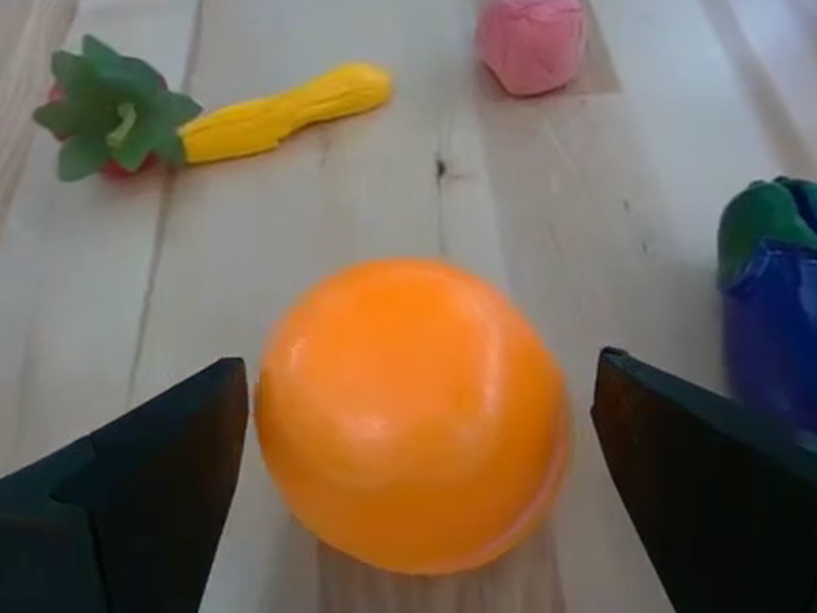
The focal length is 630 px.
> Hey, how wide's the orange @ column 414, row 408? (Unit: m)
0.047m
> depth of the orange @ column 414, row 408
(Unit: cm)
8.9cm
